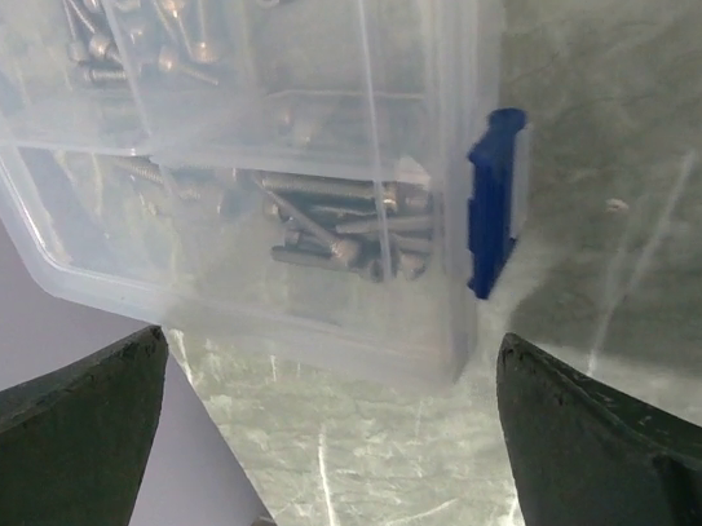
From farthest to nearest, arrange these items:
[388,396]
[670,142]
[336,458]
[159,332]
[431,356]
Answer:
[336,458]
[388,396]
[431,356]
[159,332]
[670,142]

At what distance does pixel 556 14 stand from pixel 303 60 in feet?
0.195

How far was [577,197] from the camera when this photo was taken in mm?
126

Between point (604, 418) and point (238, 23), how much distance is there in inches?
4.76

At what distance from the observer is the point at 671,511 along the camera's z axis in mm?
66

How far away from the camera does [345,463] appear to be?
0.762 ft

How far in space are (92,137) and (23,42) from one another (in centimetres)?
3.5

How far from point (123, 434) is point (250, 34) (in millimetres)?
100

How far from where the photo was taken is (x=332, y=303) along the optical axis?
17.9 cm

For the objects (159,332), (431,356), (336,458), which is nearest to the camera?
(159,332)

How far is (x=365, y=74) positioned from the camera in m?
0.133

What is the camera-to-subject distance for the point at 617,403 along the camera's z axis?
94 millimetres

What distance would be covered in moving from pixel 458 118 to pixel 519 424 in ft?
0.234

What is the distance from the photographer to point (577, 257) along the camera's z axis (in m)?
0.134

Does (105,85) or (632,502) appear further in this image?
(105,85)

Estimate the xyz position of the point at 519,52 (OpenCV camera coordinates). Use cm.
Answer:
(3.5, -4.3, 11.5)

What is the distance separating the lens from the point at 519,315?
15.1 cm

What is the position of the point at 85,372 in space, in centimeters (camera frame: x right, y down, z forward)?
(-5.1, 2.1, 10.6)

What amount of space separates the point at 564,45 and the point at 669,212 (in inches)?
1.65

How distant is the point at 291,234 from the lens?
0.173 metres

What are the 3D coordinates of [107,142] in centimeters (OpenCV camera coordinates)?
(-8.4, -4.1, 19.3)

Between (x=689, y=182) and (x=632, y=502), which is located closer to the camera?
(x=632, y=502)
